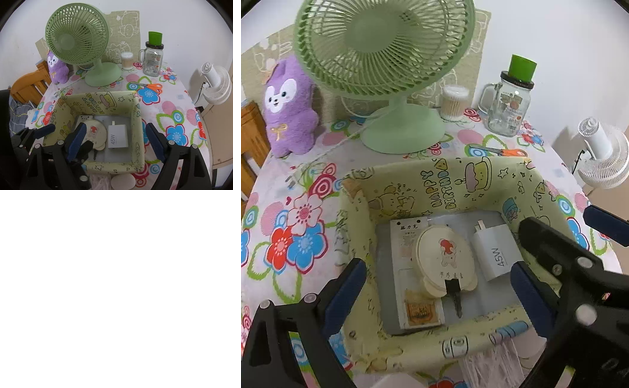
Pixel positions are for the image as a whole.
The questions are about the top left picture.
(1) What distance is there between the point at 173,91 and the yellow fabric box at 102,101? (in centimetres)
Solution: 27.1 cm
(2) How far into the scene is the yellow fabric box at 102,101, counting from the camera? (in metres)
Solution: 0.208 m
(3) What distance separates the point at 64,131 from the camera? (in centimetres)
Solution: 20.4 cm
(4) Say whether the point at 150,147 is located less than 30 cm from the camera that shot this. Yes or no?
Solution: yes
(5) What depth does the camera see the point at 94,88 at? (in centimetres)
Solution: 36.0 cm
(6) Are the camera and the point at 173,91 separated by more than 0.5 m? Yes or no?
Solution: no
